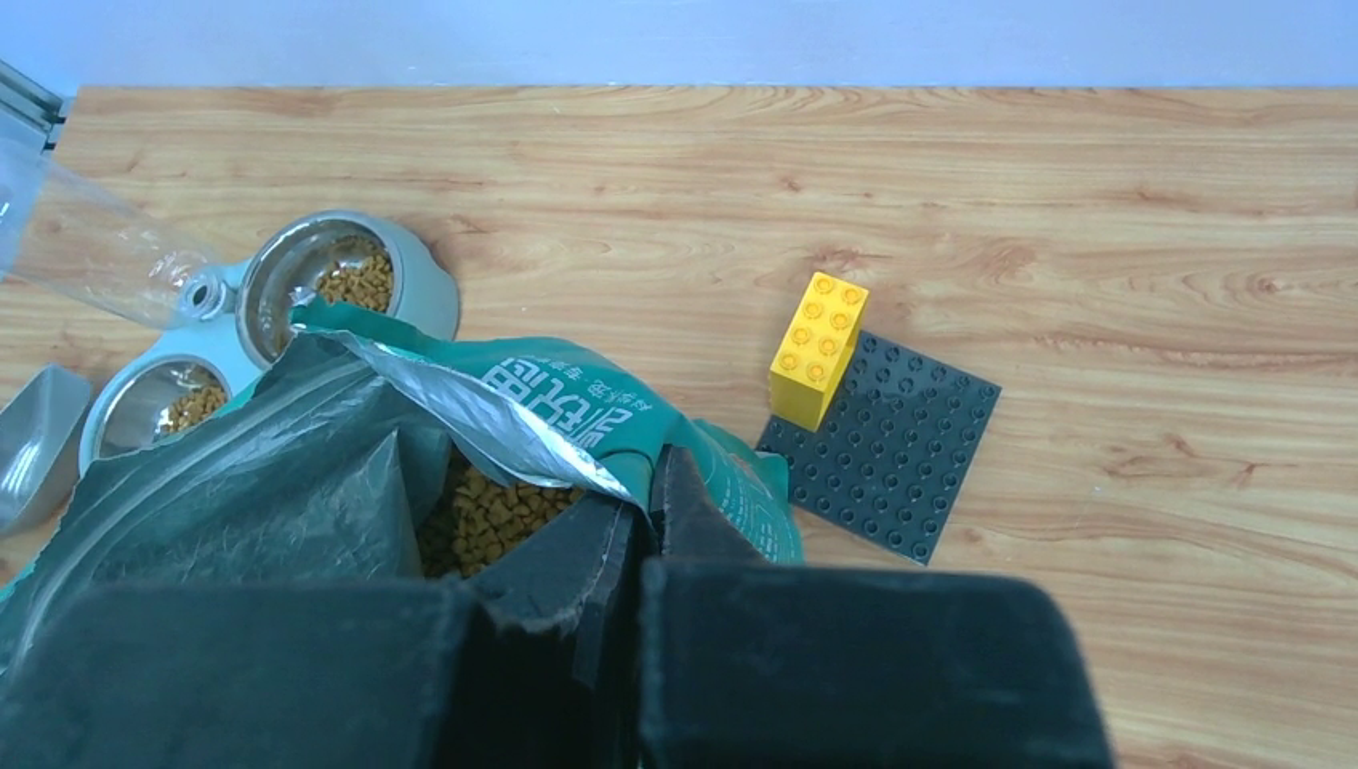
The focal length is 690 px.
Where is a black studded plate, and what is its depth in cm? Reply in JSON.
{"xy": [879, 465], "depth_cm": 44.8}
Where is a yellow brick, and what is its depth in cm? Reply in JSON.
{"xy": [812, 356], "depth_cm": 37.2}
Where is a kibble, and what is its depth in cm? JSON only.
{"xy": [356, 284], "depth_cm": 53.1}
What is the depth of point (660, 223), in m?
0.531
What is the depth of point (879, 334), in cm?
48.0
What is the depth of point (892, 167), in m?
0.512
